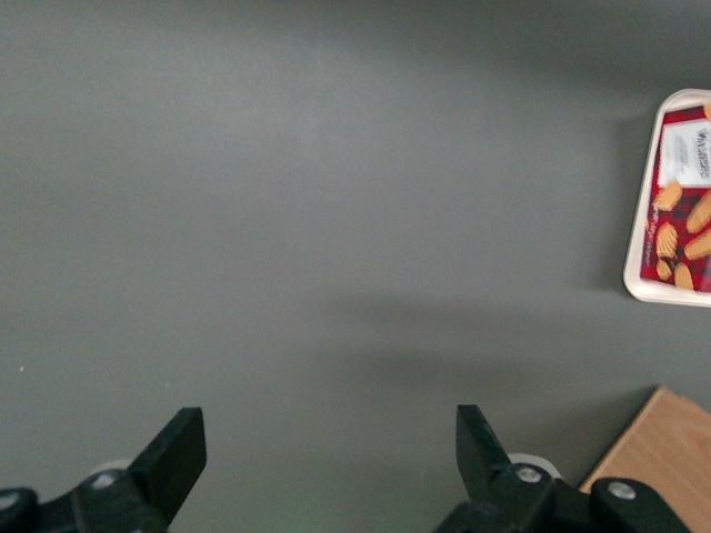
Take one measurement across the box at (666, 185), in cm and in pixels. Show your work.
Physical span ≈ 26.5 cm
Edge pixels: (666, 99), (666, 303)
Apparent span = 303 − 99 = 204 px
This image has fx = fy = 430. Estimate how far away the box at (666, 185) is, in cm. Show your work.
Distance = focal length × physical span ÷ apparent span = 430 × 26.5 ÷ 204 = 55.9 cm
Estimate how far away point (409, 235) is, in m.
0.567
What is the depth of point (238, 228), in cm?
56.6
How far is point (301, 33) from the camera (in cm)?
52.1
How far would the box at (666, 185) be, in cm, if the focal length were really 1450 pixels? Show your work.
Distance = focal length × physical span ÷ apparent span = 1450 × 26.5 ÷ 204 = 188.4 cm
